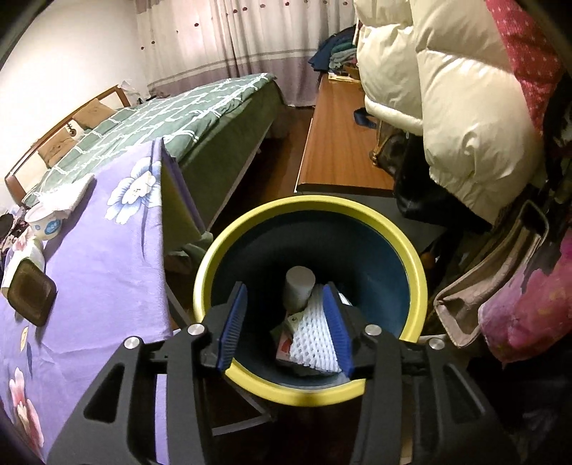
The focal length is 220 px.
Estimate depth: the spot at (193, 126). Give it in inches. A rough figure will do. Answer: 33 in.
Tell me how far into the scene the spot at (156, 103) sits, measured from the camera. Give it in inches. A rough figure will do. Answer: 68 in.
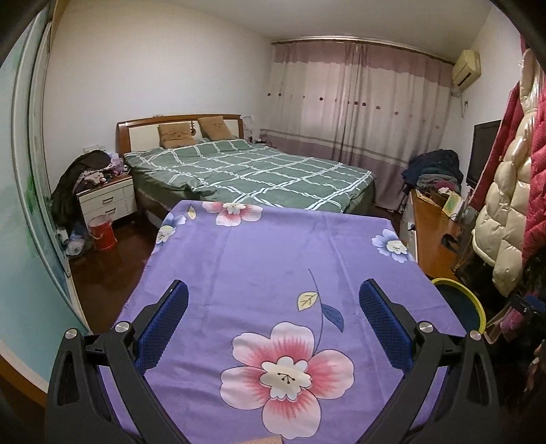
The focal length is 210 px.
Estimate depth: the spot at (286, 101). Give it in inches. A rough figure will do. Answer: 121 in.
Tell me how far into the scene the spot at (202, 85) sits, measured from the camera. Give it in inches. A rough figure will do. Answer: 87 in.
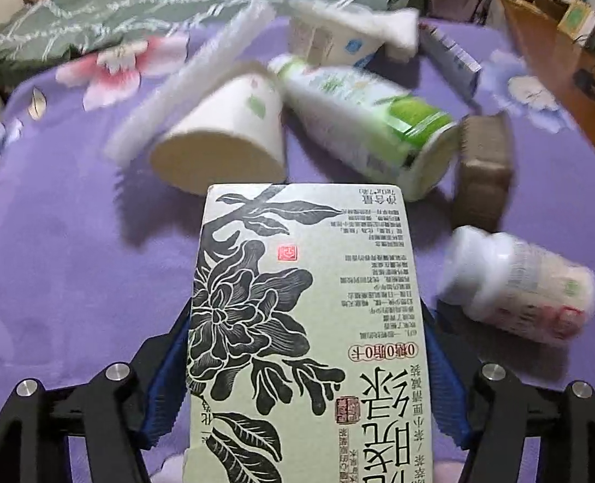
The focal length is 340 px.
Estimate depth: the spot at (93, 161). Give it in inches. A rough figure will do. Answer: 9 in.
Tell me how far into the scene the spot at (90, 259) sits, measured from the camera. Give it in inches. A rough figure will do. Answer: 7 in.
